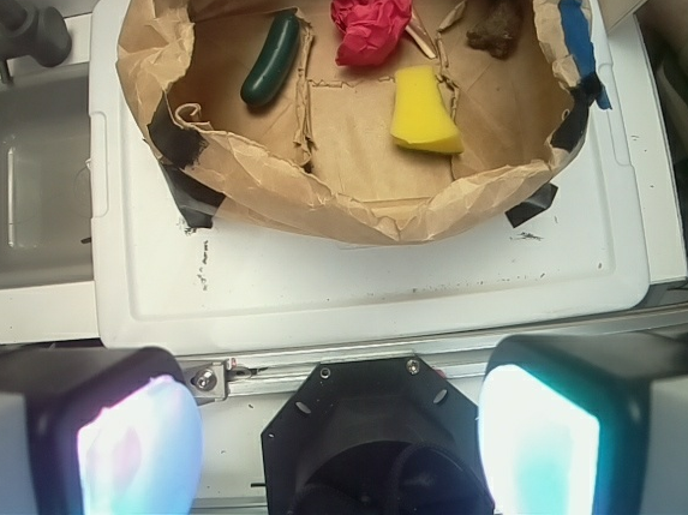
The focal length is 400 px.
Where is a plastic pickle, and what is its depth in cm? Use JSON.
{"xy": [270, 57], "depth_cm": 27.8}
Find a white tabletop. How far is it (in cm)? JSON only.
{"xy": [352, 281], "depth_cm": 28.6}
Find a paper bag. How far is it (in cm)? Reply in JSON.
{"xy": [317, 196], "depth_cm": 16.5}
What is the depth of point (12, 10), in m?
0.271
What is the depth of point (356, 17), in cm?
25.6
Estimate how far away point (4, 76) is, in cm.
32.8
